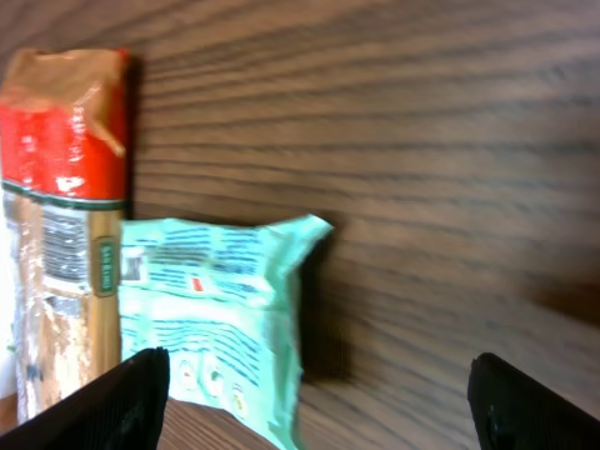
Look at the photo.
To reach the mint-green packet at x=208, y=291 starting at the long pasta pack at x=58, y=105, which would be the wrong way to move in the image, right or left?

Left.

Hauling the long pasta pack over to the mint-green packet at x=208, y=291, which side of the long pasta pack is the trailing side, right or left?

Left.

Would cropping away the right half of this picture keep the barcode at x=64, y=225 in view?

Yes.

